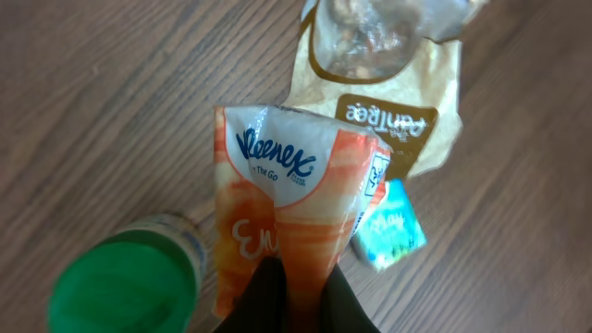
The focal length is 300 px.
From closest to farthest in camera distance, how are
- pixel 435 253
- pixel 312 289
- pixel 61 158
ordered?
pixel 312 289 < pixel 61 158 < pixel 435 253

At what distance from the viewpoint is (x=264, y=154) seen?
0.274 feet

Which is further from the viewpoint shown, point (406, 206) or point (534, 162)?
point (534, 162)

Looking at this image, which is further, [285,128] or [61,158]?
[61,158]

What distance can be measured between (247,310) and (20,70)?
25.9 centimetres

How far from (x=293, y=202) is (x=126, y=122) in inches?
7.90

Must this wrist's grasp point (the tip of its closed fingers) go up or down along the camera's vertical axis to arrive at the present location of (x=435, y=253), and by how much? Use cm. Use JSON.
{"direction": "down", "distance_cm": 4.5}

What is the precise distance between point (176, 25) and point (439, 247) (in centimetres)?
29.2

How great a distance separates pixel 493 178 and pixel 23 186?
0.39 metres

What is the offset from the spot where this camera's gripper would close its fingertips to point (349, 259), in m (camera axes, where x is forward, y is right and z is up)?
(0.163, 0.046, -0.045)

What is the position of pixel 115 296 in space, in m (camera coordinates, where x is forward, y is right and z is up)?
(0.147, -0.090, -0.064)

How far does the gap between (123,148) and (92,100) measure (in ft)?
0.14

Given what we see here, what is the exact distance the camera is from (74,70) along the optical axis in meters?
0.22

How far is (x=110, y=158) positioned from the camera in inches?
8.79

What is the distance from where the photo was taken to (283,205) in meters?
0.08

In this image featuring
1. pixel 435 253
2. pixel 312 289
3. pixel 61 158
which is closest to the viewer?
pixel 312 289

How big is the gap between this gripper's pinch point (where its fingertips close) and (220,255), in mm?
24

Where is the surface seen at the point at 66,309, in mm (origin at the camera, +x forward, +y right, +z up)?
(143, -111, -68)

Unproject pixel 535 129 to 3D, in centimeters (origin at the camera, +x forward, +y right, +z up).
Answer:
(28.9, 23.2, 3.6)

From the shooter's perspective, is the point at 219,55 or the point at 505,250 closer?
the point at 219,55

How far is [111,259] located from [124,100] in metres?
0.13

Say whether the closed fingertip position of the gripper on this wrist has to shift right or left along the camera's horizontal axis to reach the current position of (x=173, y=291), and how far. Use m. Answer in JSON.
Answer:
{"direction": "left", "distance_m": 0.062}

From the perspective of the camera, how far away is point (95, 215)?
8.75 inches

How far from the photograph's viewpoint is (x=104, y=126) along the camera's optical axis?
0.22 m

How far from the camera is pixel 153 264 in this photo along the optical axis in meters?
0.15

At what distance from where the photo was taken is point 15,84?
0.694ft

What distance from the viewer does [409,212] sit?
0.784 ft
